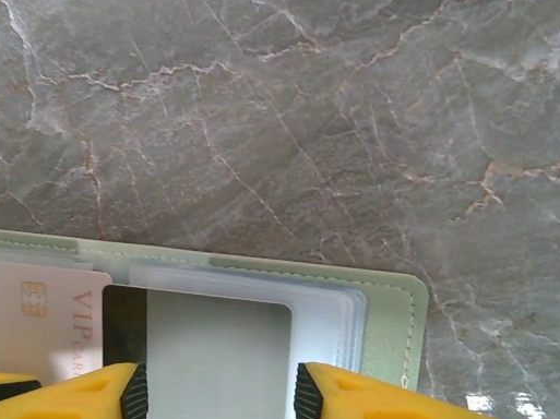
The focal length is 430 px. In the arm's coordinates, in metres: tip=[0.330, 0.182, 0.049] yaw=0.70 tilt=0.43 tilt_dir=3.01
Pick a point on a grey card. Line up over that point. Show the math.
Grey card: pixel (215, 345)
Spot straight below the gripper: (252, 329)
Error right in the image ≈ -0.012 m
Error up in the image ≈ -0.006 m
Image right, in the arm's axes = (cos(yaw), sin(yaw)) = (cos(0.70), sin(0.70)) = (0.765, 0.644)
Image up, in the arm's axes = (-sin(yaw), cos(yaw)) = (-0.644, 0.765)
Move = error right * image right + error up * image up = -0.012 * (0.765, 0.644) + (-0.006) * (-0.644, 0.765) = (-0.005, -0.012) m
New position = tip + move = (0.330, 0.182) + (-0.005, -0.012) = (0.325, 0.170) m
Length of the move = sqrt((-0.005)^2 + (-0.012)^2) = 0.013 m
Lined up already (within 0.02 m)? 0.013 < 0.02, so yes
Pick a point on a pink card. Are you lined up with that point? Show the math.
Pink card: pixel (20, 312)
Spot straight below the gripper: (252, 329)
Error right in the image ≈ -0.078 m
Error up in the image ≈ -0.001 m
Image right, in the arm's axes = (cos(yaw), sin(yaw)) = (cos(0.70), sin(0.70)) = (0.765, 0.644)
Image up, in the arm's axes = (-sin(yaw), cos(yaw)) = (-0.644, 0.765)
Move = error right * image right + error up * image up = -0.078 * (0.765, 0.644) + (-0.001) * (-0.644, 0.765) = (-0.059, -0.051) m
New position = tip + move = (0.330, 0.182) + (-0.059, -0.051) = (0.271, 0.131) m
Length of the move = sqrt((-0.059)^2 + (-0.051)^2) = 0.078 m
Lined up (within 0.02 m)? 0.078 >= 0.02, so no
